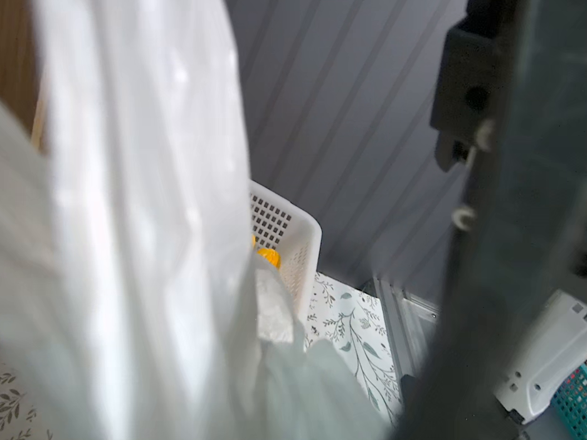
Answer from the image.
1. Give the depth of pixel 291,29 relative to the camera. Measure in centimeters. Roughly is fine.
Roughly 55cm.
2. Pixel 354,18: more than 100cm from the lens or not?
nope
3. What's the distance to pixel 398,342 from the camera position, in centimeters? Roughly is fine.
I'd say 66cm.
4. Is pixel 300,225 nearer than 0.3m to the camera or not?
nope
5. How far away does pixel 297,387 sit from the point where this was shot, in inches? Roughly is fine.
3in.
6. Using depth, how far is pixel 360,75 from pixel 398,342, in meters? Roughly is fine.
Roughly 0.42m in a straight line.
